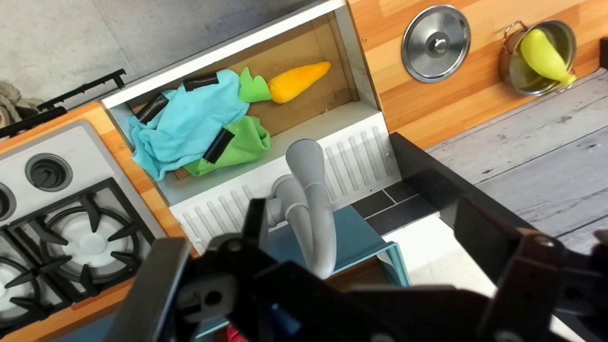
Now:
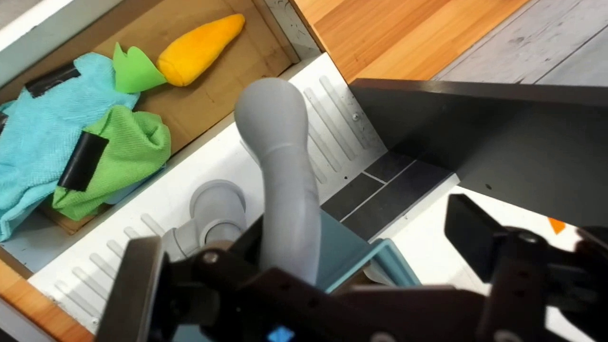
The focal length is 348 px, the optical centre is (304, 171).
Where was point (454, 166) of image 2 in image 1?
[439, 207]
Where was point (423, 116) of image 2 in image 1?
[429, 177]
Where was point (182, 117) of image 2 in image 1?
[270, 120]
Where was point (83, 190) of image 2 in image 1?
[214, 162]
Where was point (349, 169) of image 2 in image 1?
[374, 185]
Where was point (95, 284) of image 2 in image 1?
[205, 219]
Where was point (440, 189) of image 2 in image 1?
[428, 218]
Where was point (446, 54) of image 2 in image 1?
[457, 128]
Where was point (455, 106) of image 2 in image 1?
[446, 183]
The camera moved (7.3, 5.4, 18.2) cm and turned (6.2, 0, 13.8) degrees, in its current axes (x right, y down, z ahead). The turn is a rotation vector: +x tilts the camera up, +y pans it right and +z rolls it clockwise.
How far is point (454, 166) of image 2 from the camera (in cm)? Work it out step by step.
Same point in image 1: (439, 207)
Lens distortion: small
With the camera's turn undone = (439, 207) rotated by (-6.2, 0, -13.8) degrees = (450, 211)
Disparity in y = 211 - 166 = 45 px
Pixels from centre = 211 - 171 = 40 px
Depth = (focal length · move down - pixels from centre · move ahead) / disparity = (348 · 5.4 - 40 · 18.2) / 45 = (1879.2 - 728) / 45 = 1151.2 / 45 = 25.6 cm
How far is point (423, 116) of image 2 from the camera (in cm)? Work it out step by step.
Same point in image 1: (429, 177)
Lens distortion: small
With the camera's turn undone = (429, 177) rotated by (-6.2, 0, -13.8) degrees = (432, 184)
Disparity in y = 184 - 116 = 68 px
Pixels from centre = 184 - 171 = 13 px
Depth = (focal length · move down - pixels from centre · move ahead) / disparity = (348 · 5.4 - 13 · 18.2) / 68 = (1879.2 - 236.6) / 68 = 1642.6 / 68 = 24.2 cm
